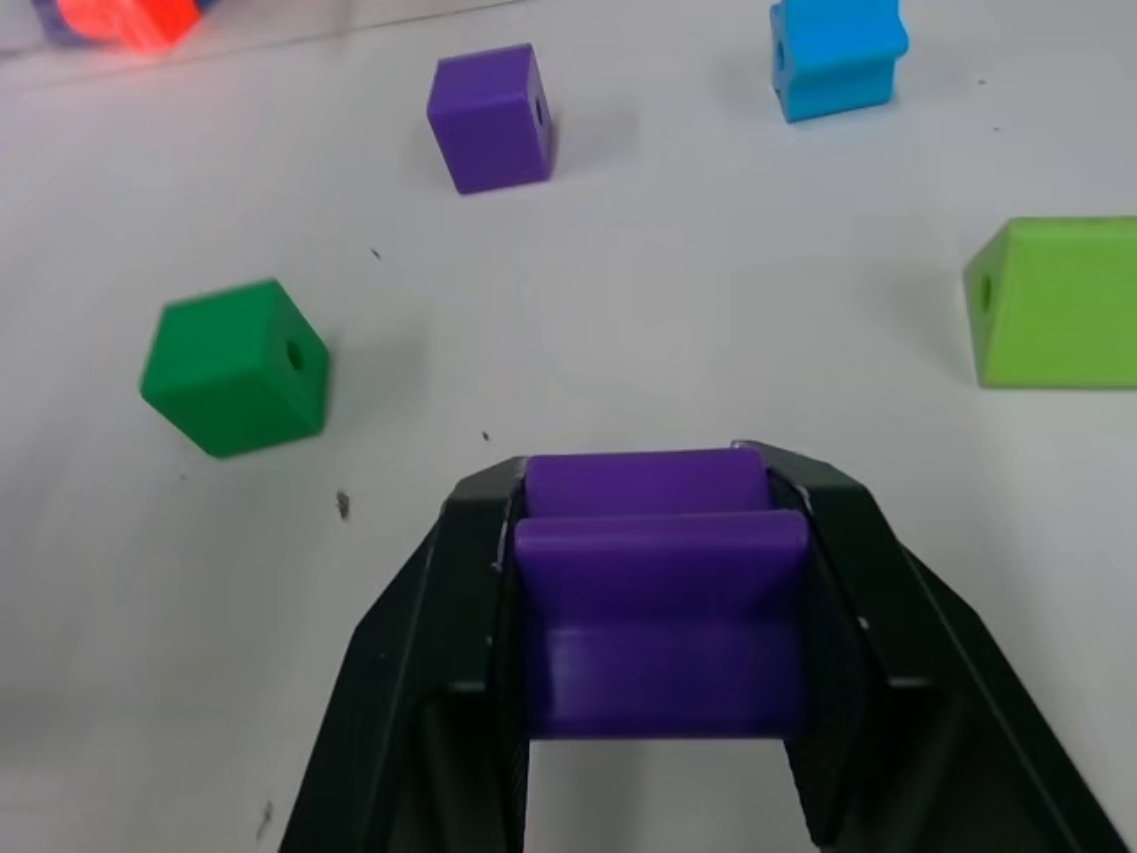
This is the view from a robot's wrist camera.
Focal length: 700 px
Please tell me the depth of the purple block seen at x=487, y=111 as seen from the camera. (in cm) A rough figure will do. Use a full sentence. Along the camera's viewing axis, the purple block seen at x=487, y=111 is 19 centimetres out.
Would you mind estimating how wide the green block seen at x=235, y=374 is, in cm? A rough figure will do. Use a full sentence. The width of the green block seen at x=235, y=374 is 4 centimetres.
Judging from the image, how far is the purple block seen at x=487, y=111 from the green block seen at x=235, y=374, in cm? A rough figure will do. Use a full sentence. The purple block seen at x=487, y=111 and the green block seen at x=235, y=374 sit about 10 centimetres from each other.
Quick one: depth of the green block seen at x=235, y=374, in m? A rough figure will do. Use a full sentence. The green block seen at x=235, y=374 lies at roughly 0.15 metres from the camera.
